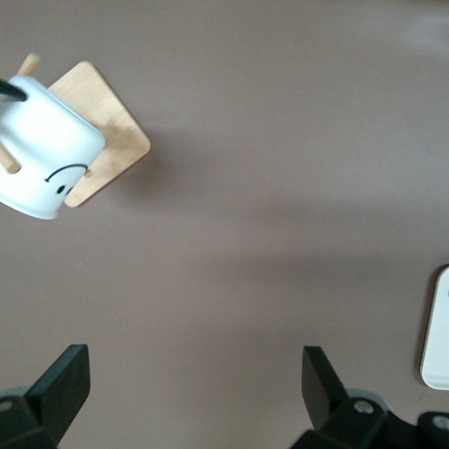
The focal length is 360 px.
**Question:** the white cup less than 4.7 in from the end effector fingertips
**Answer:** Nope.

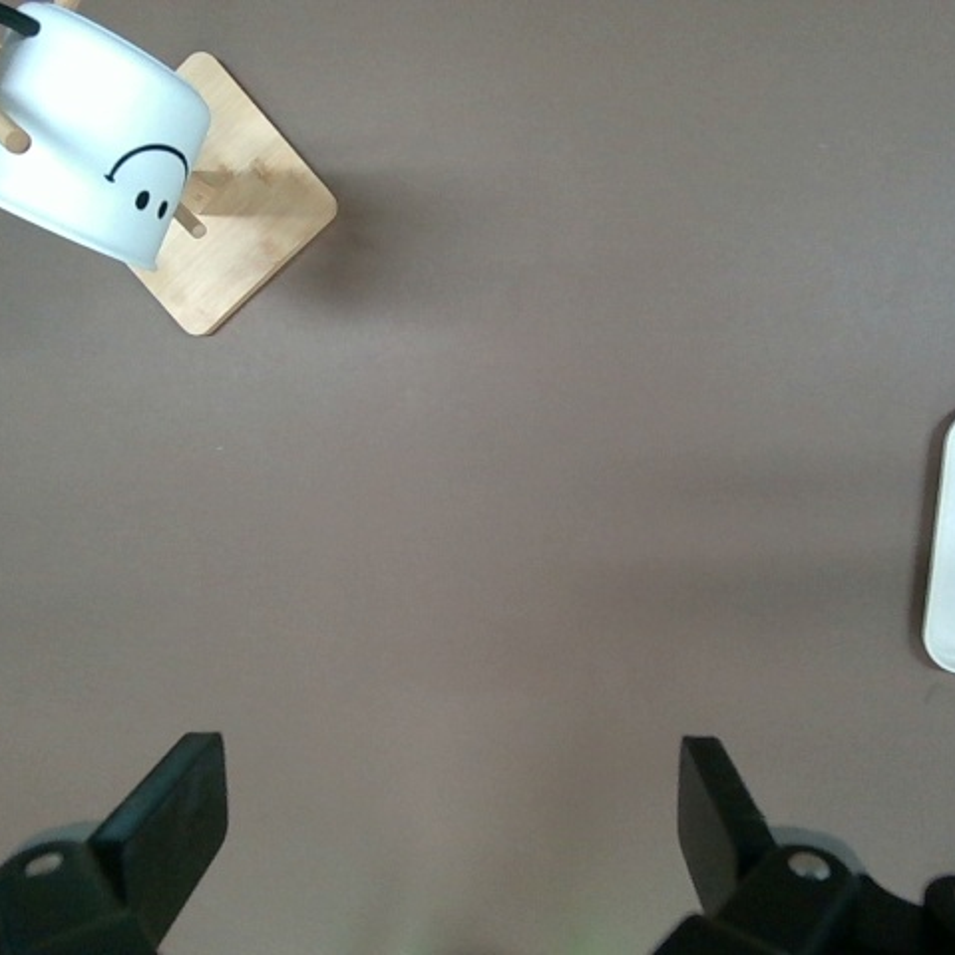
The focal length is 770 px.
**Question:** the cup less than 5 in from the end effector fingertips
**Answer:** Nope.

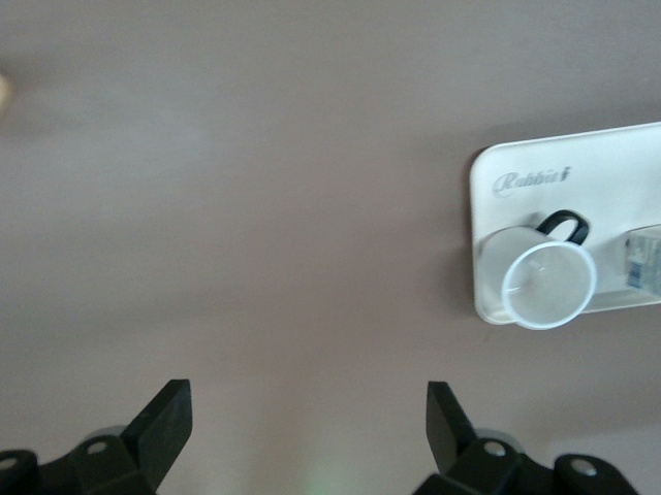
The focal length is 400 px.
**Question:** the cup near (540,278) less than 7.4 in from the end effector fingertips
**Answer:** Nope.

